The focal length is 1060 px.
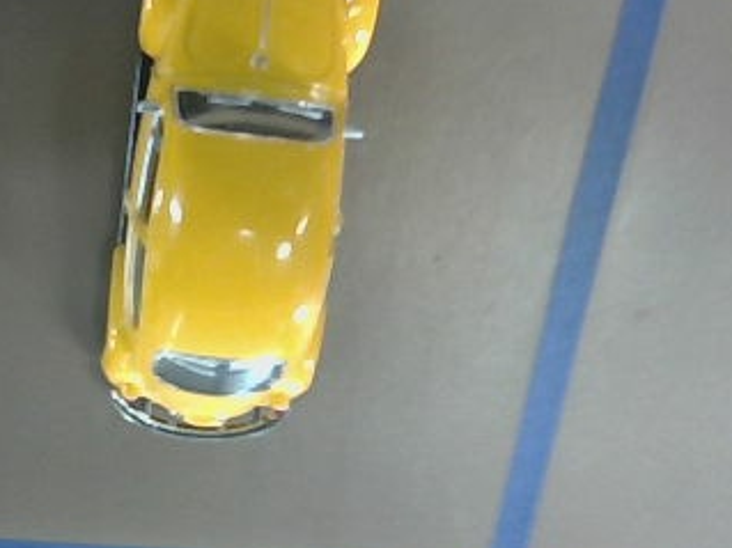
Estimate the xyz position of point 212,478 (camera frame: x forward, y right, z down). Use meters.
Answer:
(0.269, -0.039, 0.051)

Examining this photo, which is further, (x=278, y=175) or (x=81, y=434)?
(x=81, y=434)

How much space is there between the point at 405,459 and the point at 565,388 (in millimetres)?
45

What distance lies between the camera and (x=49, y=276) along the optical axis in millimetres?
242

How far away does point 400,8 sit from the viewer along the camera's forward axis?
237 millimetres

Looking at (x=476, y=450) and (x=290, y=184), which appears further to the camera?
(x=476, y=450)

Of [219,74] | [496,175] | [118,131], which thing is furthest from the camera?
[496,175]

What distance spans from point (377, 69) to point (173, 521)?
4.91 inches

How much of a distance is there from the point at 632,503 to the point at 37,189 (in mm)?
178

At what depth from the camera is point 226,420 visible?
0.233m

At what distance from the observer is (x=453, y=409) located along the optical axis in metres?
0.276

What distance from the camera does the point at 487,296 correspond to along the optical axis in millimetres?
267

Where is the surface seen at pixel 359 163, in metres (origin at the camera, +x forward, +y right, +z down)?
(0.248, -0.002, -0.026)

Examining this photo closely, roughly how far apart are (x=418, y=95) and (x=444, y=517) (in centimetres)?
11.4

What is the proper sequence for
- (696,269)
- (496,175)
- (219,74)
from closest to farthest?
1. (219,74)
2. (496,175)
3. (696,269)

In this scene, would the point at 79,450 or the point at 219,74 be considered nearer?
the point at 219,74

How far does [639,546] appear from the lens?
0.995 ft

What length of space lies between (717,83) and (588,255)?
5.1cm

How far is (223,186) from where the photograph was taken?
194 mm

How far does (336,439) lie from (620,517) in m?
0.084

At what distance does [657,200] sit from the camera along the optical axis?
267mm

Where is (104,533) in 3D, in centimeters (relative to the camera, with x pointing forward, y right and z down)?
(26.8, -6.6, 6.5)

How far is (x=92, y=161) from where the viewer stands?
23.4cm
